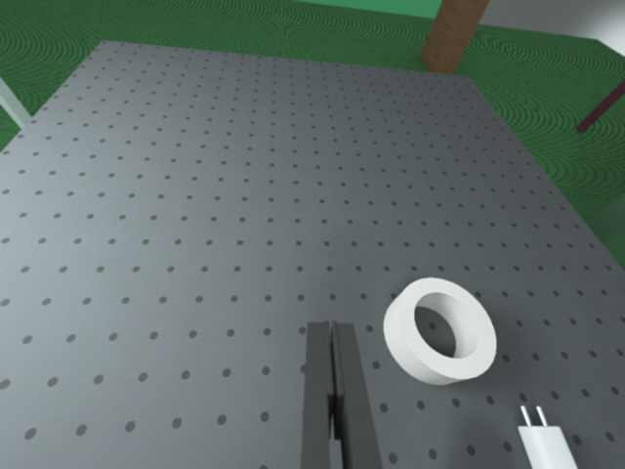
Prompt: Of the surface at 375,241 and the plug at 545,445, which lies nearer to the camera?
Response: the plug at 545,445

Prompt: What's the as-the-crow-flies distance from the surface at 595,413 to the plug at 545,445 in millimeters?
Response: 109 mm

Prompt: Which lies at the greater depth: the surface at 303,119 or the surface at 288,236?
Response: the surface at 303,119

Prompt: Which object, the surface at 295,85 or the surface at 471,450, has more distance to the camera?
Response: the surface at 295,85

Prompt: Quick one: depth of the surface at 515,344 in millimeters?
Response: 360 mm

